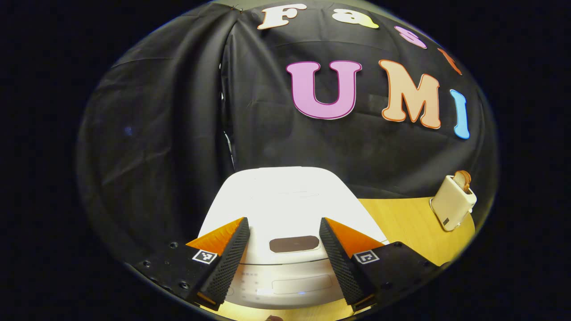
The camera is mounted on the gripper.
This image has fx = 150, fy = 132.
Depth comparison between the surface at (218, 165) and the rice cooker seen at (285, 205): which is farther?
The surface at (218, 165) lies farther out.
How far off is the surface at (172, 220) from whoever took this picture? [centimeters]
The depth is 36.7 centimeters.
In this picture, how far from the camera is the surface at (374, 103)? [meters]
Looks like 0.458 meters.
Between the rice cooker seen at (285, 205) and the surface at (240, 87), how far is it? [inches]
Looks like 25.2 inches.
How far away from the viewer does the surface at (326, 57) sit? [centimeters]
Looks like 43.5 centimeters.
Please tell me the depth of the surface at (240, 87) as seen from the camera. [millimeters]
It's 574 millimeters away.
